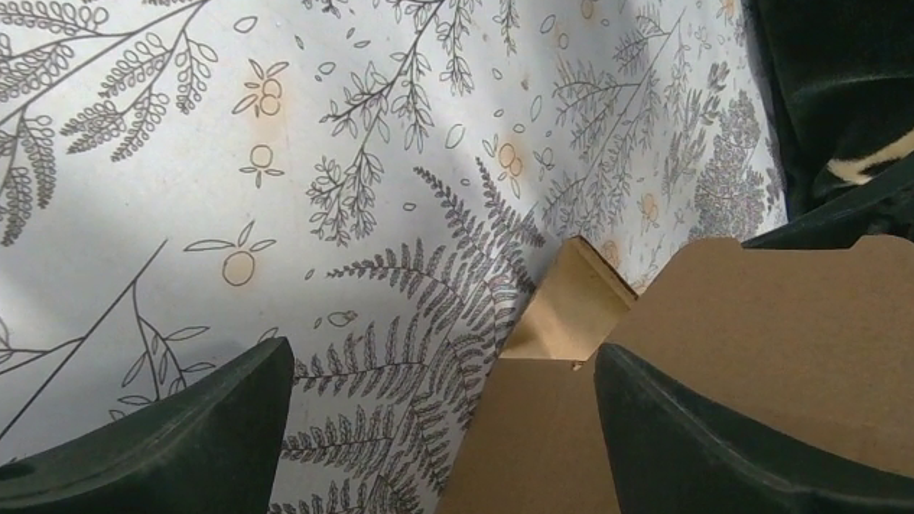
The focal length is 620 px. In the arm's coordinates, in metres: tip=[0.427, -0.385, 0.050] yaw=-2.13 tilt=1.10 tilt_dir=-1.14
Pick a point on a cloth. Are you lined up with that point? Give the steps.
Cloth: pixel (220, 133)
Going straight down, the gripper lands at: (349, 333)
Gap right in the image ≈ -0.039 m
Gap up in the image ≈ 0.051 m
Image right, in the arm's axes = (cos(yaw), sin(yaw)) = (cos(-2.13), sin(-2.13)) = (-0.531, -0.848)
Image up, in the arm's axes = (-sin(yaw), cos(yaw)) = (0.848, -0.531)
Move = gap right × image right + gap up × image up = -0.039 × (-0.531, -0.848) + 0.051 × (0.848, -0.531) = (0.064, 0.006) m
Goal = tip + move = (0.427, -0.385) + (0.064, 0.006) = (0.491, -0.379) m
Length of the move = √(0.064² + 0.006²) = 0.064 m
Lined up (within 0.02 m)? 0.064 ≥ 0.02, so no
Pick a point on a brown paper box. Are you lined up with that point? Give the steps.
Brown paper box: pixel (802, 335)
Going straight down, the gripper lands at: (349, 333)
Gap right in the image ≈ 0.044 m
Gap up in the image ≈ 0.005 m
Image right, in the arm's axes = (cos(yaw), sin(yaw)) = (cos(-2.13), sin(-2.13)) = (-0.531, -0.848)
Image up, in the arm's axes = (-sin(yaw), cos(yaw)) = (0.848, -0.531)
Move = gap right × image right + gap up × image up = 0.044 × (-0.531, -0.848) + 0.005 × (0.848, -0.531) = (-0.019, -0.040) m
Goal = tip + move = (0.427, -0.385) + (-0.019, -0.040) = (0.408, -0.425) m
Length of the move = √((-0.019)² + (-0.040)²) = 0.044 m
Lined up (within 0.02 m)? 0.044 ≥ 0.02, so no
